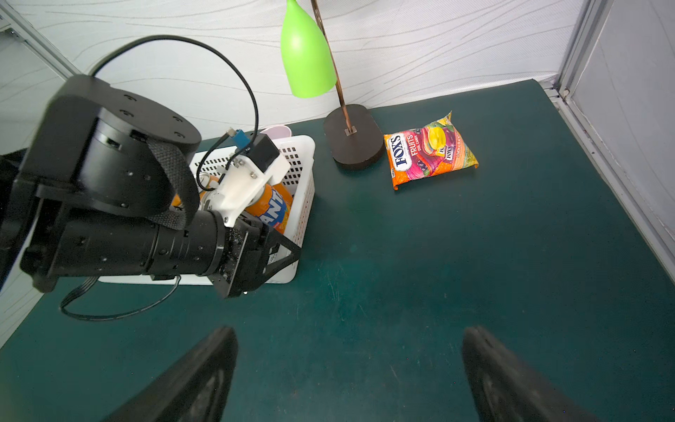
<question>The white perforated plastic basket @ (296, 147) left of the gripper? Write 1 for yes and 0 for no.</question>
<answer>1</answer>
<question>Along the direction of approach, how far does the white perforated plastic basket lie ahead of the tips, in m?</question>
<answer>0.383 metres</answer>
